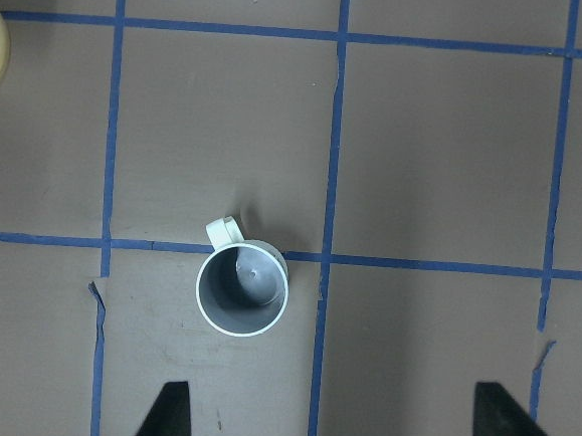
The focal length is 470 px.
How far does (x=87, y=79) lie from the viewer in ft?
1.629

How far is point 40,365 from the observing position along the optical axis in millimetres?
535

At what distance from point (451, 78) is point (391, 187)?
12.8 centimetres

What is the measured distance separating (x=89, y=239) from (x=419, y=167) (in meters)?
0.365

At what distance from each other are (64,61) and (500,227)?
0.493 metres

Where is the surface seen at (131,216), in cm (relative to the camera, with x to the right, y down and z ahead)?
(-17.3, -0.2, 51.1)

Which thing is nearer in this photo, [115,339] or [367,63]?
[367,63]

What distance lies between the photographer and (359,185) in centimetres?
50.3

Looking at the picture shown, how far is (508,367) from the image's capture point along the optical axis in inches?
20.51

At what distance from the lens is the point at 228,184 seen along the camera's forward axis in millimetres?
505

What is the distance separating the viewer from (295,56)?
0.490 m

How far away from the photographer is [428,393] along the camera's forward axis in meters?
0.526

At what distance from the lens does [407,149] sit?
1.632ft

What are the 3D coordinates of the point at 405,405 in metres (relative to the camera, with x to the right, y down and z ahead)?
(0.130, 0.213, 0.528)

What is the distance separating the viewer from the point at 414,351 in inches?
20.50

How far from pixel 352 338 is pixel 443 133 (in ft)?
0.798

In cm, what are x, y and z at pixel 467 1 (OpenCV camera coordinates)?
(18.0, -22.1, 47.9)

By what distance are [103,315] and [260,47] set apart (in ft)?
1.111

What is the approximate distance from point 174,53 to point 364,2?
203mm
